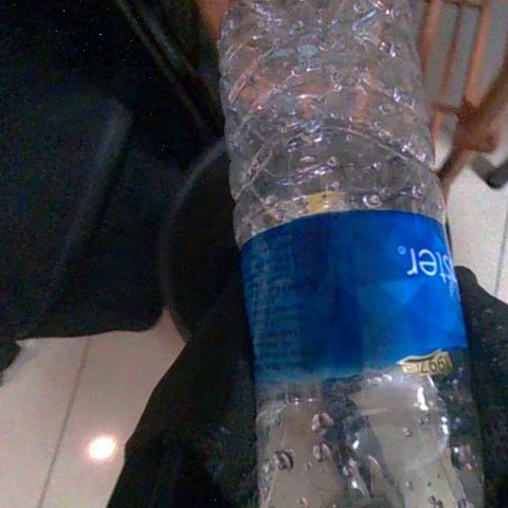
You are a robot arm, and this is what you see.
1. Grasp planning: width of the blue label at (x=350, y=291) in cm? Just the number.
2.4
